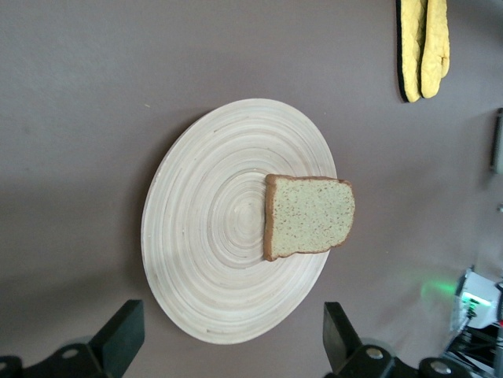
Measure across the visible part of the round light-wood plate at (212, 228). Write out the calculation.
True size ≈ 28.6 cm
Edges: (224, 344), (248, 99)
Apparent size = √((248 - 224)² + (344 - 99)²) = 246 px
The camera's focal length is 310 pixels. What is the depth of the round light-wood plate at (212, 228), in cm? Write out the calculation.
Depth = focal length × true size / apparent size = 310 × 28.6 / 246 = 36.0 cm
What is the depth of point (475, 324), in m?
1.109
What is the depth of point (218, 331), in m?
0.359
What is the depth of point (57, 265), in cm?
26.7
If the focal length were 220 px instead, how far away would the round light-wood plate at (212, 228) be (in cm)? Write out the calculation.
Depth = focal length × true size / apparent size = 220 × 28.6 / 246 = 25.6 cm
